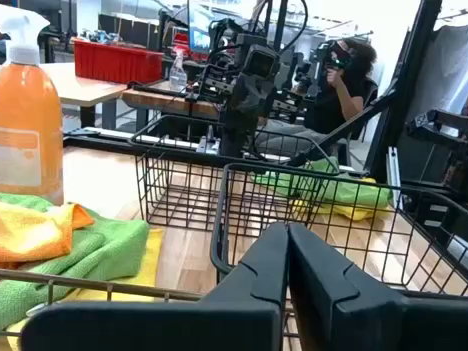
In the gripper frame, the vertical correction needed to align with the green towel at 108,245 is twelve centimetres down.
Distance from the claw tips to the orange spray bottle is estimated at forty-three centimetres.
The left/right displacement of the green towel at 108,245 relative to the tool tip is seventeen centimetres to the left.
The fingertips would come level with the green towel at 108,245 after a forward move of nineteen centimetres.
